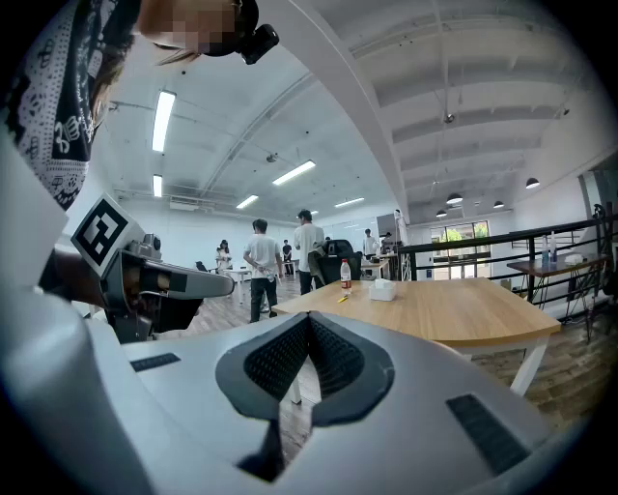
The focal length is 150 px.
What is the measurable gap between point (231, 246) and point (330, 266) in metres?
4.957

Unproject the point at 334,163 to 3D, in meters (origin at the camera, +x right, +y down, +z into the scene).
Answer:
(0.722, -2.413, 4.123)

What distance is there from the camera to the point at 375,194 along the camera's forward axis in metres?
5.681

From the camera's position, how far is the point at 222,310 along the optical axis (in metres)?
2.575

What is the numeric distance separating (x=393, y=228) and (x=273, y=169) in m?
4.722

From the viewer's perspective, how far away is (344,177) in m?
4.916

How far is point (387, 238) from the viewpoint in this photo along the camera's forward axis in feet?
16.616

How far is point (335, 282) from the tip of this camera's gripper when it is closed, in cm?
120.5

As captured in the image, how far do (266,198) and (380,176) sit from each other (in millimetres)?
4662

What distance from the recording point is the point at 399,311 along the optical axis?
0.548m

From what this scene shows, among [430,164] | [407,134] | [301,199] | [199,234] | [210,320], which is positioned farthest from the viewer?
[301,199]

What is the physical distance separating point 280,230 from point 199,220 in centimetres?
328.8

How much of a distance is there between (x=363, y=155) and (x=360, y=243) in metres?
3.206

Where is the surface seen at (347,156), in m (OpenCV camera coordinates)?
(1.038, -2.486, 3.774)

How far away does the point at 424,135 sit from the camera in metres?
2.522

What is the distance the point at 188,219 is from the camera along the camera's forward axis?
438.7cm

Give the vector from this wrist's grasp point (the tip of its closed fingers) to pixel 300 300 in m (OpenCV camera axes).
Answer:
(-0.055, 0.299, 0.750)

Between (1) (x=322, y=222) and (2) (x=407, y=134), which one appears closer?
(2) (x=407, y=134)

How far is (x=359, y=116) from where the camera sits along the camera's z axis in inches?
40.12

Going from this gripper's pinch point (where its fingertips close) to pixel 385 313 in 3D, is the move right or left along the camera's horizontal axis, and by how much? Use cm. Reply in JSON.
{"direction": "right", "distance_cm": 32.9}

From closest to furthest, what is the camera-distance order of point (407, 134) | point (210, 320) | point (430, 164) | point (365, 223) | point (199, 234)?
point (210, 320) → point (407, 134) → point (430, 164) → point (199, 234) → point (365, 223)

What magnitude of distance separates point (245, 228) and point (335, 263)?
17.320 ft

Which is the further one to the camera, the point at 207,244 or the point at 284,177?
the point at 207,244

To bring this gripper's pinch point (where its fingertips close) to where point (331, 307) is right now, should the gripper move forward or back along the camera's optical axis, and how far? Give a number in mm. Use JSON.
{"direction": "forward", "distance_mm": 588}

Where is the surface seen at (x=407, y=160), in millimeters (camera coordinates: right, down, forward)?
(2905, -2478, 3558)

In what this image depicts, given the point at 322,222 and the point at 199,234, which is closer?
the point at 199,234

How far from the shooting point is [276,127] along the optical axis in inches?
101.15
